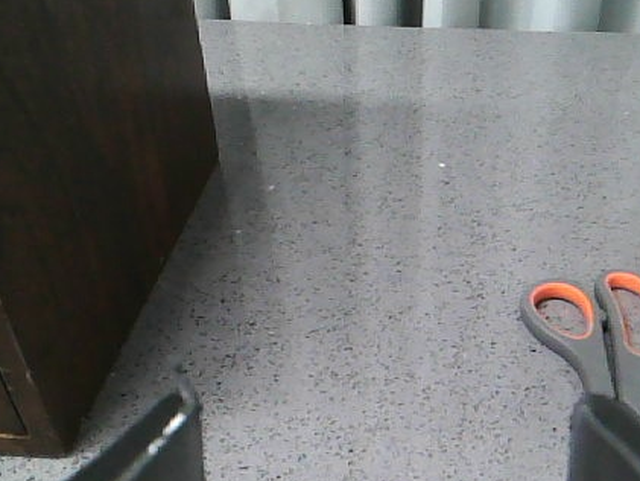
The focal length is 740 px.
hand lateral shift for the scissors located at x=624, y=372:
0.111 metres right
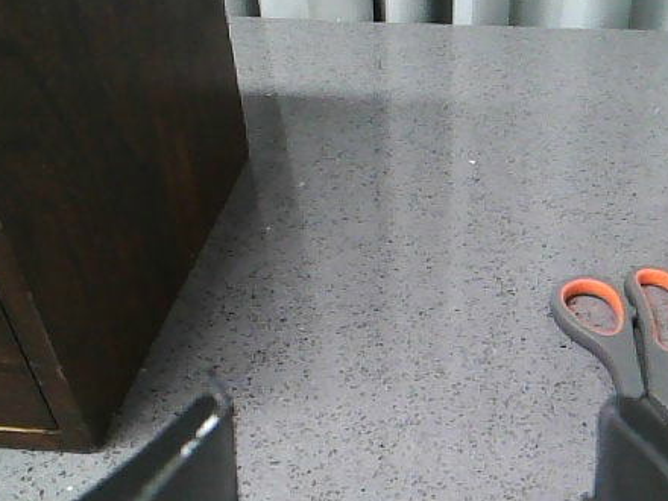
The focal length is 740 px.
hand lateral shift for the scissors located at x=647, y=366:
0.109 metres right
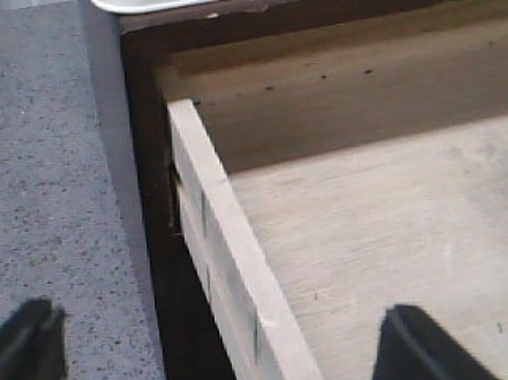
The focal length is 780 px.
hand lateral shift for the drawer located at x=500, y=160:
0.122 metres right
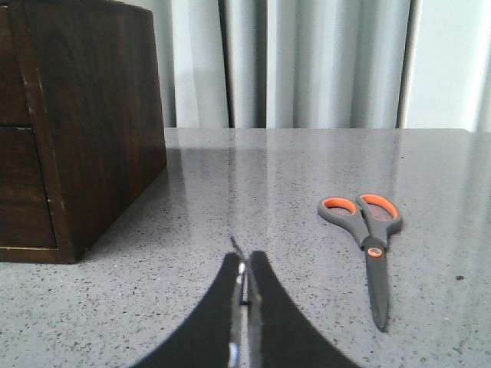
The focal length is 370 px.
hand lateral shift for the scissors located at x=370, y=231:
0.110 metres right
